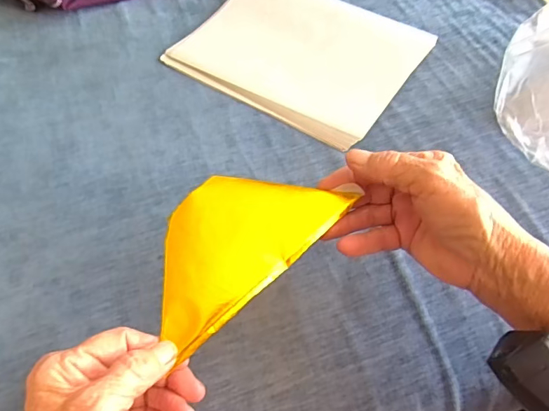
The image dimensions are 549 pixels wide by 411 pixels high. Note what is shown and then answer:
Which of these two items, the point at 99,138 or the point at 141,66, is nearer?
the point at 99,138

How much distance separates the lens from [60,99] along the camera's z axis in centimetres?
48.9

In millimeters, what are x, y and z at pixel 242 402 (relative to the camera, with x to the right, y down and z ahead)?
(-22, 139, 307)

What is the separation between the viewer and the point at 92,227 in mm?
395

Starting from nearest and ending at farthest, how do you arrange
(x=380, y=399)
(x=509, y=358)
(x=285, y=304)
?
(x=509, y=358)
(x=380, y=399)
(x=285, y=304)

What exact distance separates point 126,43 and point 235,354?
40.3 centimetres

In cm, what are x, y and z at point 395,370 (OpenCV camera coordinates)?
(8.9, 12.1, 32.1)

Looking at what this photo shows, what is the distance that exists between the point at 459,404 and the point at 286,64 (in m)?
0.372

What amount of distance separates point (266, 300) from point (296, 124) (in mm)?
194

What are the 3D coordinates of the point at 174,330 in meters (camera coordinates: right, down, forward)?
(-0.063, 0.080, 0.278)

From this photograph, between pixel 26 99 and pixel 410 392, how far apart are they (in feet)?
1.566

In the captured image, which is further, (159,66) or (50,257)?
(159,66)

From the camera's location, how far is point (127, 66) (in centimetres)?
51.8

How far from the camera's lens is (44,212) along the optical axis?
0.405 m

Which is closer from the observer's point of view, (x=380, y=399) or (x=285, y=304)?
(x=380, y=399)

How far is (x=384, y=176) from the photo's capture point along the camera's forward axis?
0.292 metres

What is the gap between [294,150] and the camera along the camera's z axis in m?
0.444

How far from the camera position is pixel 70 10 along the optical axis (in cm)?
57.3

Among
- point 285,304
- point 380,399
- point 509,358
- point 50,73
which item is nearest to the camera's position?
point 509,358

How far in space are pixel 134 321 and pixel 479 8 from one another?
0.525 metres

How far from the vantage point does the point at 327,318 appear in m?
0.342

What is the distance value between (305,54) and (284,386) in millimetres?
356

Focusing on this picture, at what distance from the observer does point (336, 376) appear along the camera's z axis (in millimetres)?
318
